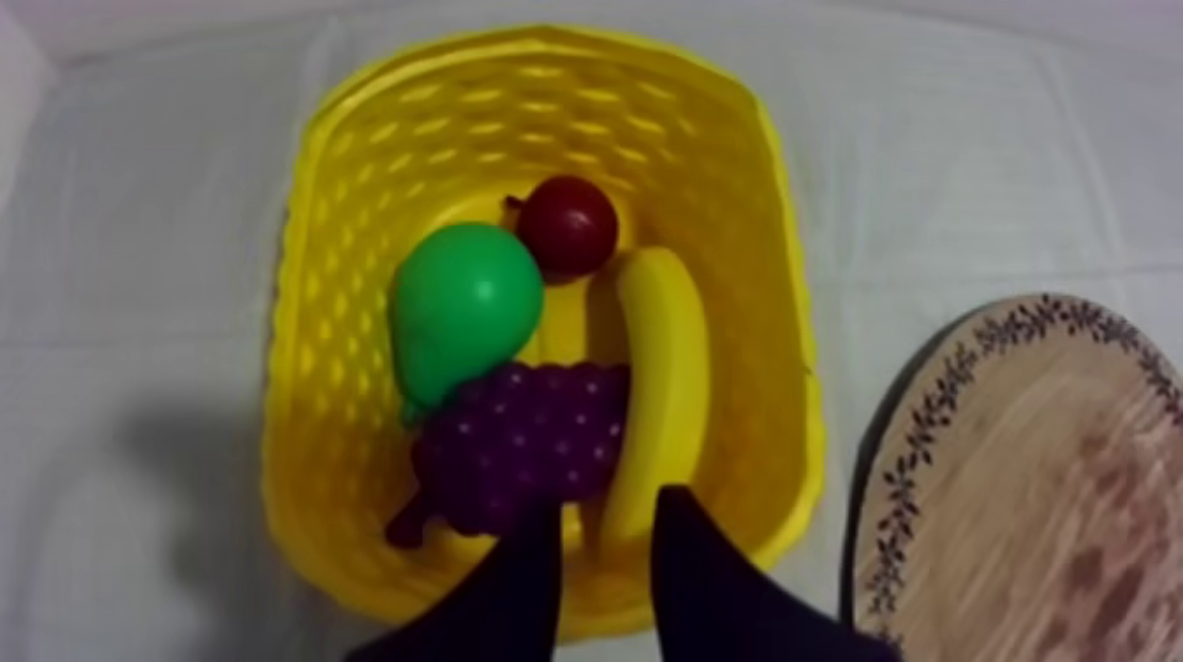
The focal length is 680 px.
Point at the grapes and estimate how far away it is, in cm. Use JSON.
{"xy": [529, 441], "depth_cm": 26.3}
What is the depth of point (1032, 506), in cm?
32.2
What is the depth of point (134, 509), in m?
0.315
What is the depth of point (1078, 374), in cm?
34.9
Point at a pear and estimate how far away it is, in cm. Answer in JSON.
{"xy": [462, 314], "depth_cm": 29.1}
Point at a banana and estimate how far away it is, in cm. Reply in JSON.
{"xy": [659, 397], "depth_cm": 27.7}
